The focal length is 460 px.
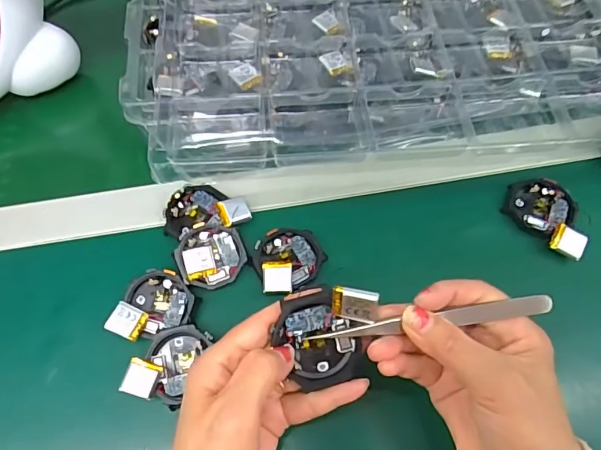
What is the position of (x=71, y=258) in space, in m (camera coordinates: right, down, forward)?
(-0.181, 0.026, 0.354)

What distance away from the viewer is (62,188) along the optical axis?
1.617 feet

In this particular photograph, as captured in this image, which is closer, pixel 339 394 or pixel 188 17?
pixel 339 394

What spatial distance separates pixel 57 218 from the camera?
362 millimetres

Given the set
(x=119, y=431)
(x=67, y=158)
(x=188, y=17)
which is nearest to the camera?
(x=119, y=431)

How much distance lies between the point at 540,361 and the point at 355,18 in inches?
12.90

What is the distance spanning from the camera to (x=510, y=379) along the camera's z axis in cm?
21.9

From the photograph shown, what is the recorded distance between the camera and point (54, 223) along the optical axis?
361 millimetres

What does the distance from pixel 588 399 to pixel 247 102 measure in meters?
0.330

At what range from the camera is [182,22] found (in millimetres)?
404

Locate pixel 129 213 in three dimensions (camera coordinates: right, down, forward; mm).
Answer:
(-136, -9, 360)

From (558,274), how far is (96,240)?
35.9 centimetres

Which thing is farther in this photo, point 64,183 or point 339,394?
point 64,183

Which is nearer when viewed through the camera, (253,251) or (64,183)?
(253,251)

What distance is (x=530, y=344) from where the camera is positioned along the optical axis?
0.238 m

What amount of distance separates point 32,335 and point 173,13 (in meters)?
0.282

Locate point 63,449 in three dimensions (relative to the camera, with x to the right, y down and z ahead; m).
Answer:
(-0.155, 0.147, 0.291)

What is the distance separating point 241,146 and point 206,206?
60mm

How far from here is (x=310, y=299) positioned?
0.825 ft

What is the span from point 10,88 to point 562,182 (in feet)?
1.593

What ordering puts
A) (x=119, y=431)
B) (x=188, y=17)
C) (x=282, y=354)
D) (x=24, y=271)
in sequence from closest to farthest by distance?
(x=282, y=354), (x=119, y=431), (x=24, y=271), (x=188, y=17)

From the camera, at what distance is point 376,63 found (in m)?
0.394

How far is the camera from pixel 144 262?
0.351 meters
